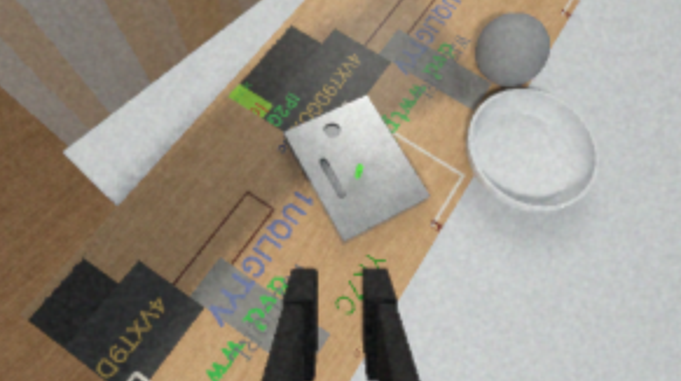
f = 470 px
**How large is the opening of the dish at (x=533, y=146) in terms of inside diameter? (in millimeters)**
118

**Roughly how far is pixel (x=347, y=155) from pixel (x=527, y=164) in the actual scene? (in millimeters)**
178

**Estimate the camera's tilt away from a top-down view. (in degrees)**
20

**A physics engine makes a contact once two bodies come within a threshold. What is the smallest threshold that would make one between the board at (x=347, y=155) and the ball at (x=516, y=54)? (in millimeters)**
113

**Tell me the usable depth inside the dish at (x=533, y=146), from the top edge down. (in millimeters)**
25

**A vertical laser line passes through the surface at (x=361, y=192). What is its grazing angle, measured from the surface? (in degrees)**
90

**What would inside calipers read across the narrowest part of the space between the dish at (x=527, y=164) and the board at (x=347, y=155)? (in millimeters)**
48

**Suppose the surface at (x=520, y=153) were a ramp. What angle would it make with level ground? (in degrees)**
0

